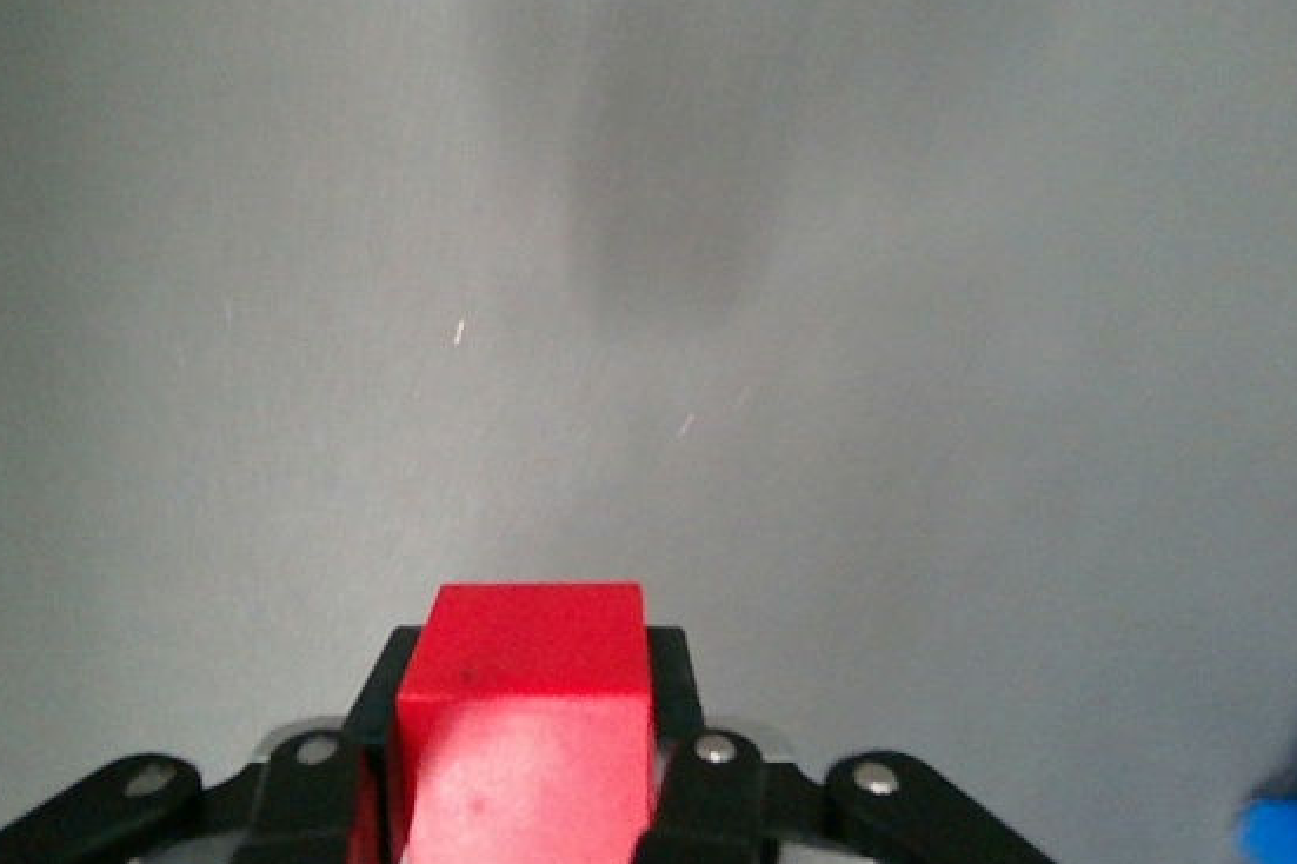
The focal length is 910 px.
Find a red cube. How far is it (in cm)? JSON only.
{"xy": [523, 738], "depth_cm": 11.8}
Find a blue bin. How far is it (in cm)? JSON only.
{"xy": [1291, 851], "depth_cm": 26.9}
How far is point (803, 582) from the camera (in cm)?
27.3
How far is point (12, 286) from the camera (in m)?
0.242
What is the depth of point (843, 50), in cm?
22.7
